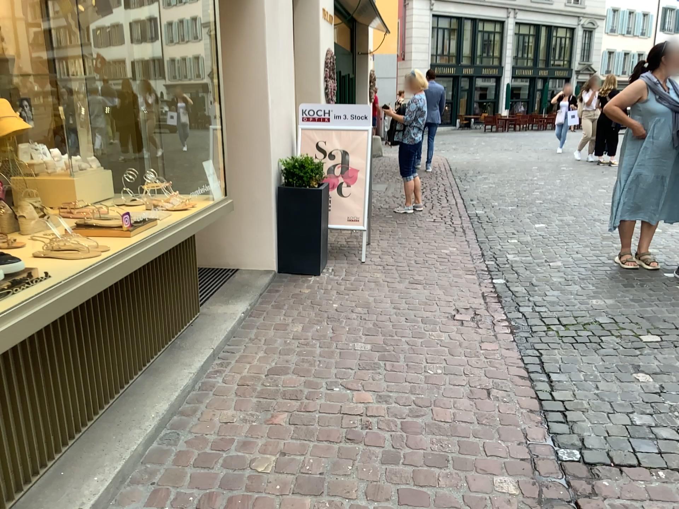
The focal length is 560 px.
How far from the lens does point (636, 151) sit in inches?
169

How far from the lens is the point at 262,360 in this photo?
307cm

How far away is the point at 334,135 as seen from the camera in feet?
16.2

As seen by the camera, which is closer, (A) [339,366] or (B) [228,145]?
(A) [339,366]

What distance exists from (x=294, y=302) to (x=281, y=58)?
1.93m

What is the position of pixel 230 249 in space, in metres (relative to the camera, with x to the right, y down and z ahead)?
(-0.82, -0.04, 4.48)

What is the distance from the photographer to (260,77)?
407cm

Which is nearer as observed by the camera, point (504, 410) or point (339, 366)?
point (504, 410)

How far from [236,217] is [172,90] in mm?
1070

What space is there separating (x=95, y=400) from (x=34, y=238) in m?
0.76

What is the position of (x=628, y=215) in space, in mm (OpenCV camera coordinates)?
(2283, -310, 4355)

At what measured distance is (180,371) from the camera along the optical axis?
278cm

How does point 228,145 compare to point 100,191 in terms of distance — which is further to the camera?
point 228,145

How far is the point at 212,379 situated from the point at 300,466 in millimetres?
841

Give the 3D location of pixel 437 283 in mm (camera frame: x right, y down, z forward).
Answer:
(801, 223, 4340)

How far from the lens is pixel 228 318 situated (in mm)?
3473

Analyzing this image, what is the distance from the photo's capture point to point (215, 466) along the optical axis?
2.20m

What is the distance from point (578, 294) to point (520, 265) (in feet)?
2.51

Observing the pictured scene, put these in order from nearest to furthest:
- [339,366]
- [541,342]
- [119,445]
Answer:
[119,445] < [339,366] < [541,342]

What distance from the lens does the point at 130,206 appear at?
2826mm

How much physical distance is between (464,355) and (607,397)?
2.46 feet

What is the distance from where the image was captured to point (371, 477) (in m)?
2.14

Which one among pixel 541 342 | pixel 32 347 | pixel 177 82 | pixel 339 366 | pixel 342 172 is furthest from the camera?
pixel 342 172
